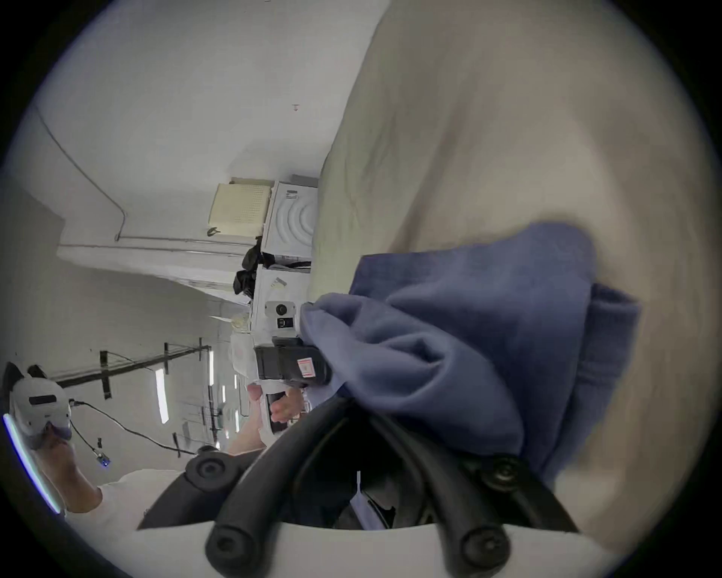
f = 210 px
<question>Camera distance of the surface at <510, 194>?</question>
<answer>That's 0.079 m.</answer>
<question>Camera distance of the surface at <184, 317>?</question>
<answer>That's 4.765 m.</answer>
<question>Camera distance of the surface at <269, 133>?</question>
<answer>That's 1.007 m.</answer>
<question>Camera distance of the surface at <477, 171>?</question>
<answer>That's 0.098 m.</answer>
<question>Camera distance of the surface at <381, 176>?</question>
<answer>That's 0.236 m.</answer>
